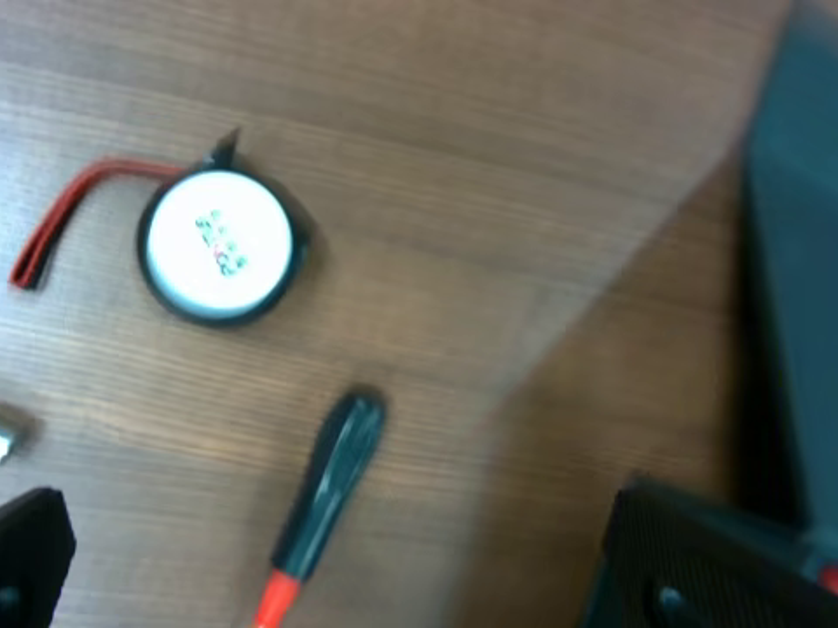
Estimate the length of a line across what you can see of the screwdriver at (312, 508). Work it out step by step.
Actual span ≈ 1.7 cm
Endpoints: (295, 499), (335, 520)
Span in the image = √((335 − 295)² + (520 − 499)²) = 45 px
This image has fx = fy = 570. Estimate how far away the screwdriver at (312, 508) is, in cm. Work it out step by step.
Depth = focal length × actual span ÷ span in the image = 570 × 1.7 ÷ 45 = 21.5 cm
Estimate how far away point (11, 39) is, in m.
0.206
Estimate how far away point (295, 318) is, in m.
0.226
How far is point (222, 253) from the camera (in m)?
0.183
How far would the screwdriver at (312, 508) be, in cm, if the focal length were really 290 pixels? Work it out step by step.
Depth = focal length × actual span ÷ span in the image = 290 × 1.7 ÷ 45 = 11.0 cm
